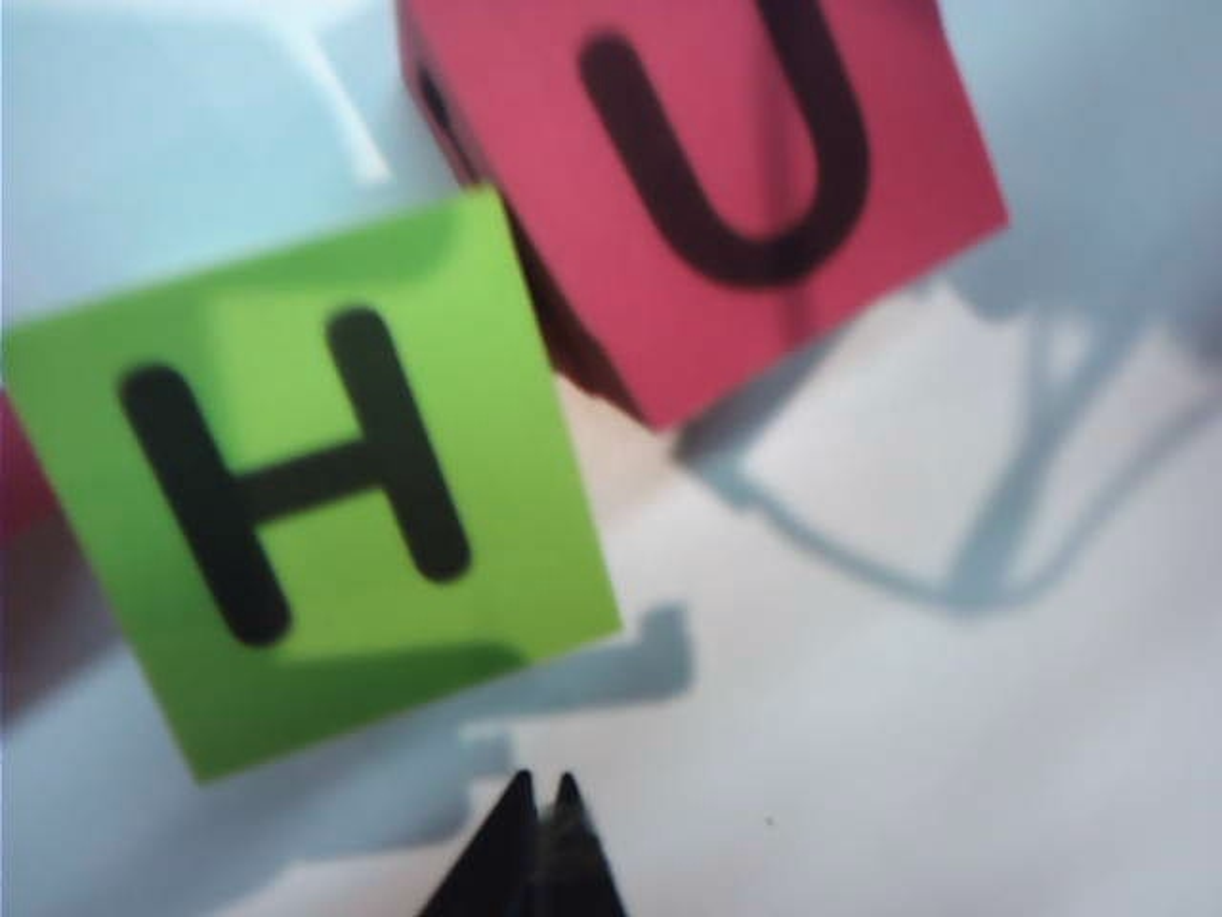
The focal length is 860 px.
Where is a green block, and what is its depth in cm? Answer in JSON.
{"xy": [417, 593], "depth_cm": 9.5}
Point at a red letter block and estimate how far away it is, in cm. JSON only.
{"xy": [722, 172], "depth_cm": 9.2}
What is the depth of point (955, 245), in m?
0.100
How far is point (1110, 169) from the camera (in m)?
0.158
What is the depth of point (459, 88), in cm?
8.4
